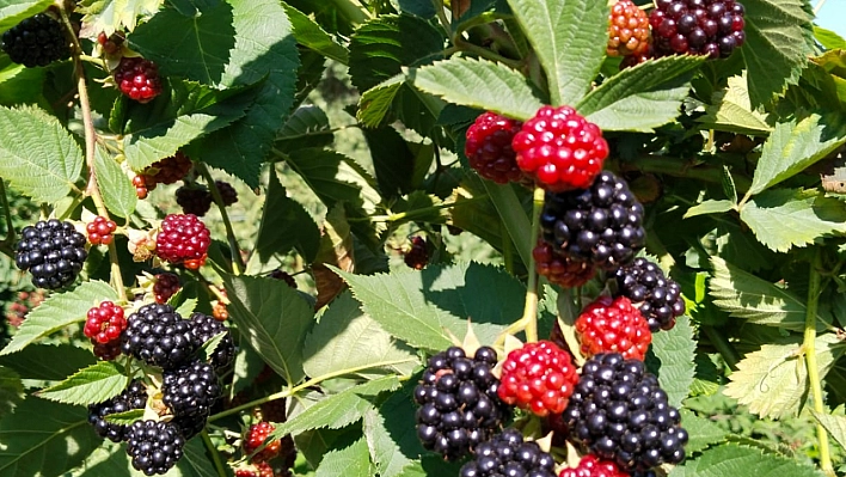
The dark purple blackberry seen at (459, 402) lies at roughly 28.5 cm from the camera.
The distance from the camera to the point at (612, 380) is 28.0 cm.
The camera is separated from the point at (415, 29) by 39.0 cm.
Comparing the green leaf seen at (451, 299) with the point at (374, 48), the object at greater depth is the point at (374, 48).
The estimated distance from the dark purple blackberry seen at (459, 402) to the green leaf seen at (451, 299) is 6.5 cm.
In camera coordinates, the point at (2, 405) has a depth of 44.5 cm.
